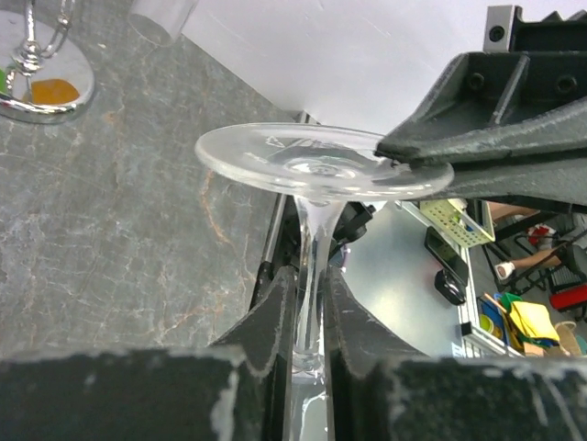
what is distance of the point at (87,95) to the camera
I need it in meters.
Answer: about 0.50 meters
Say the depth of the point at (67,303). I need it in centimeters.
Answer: about 40 centimeters
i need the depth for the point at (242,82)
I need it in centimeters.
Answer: about 75 centimeters
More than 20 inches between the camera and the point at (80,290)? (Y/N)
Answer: N
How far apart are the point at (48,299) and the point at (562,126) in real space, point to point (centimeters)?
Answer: about 44 centimeters
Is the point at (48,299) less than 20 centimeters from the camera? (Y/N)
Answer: N
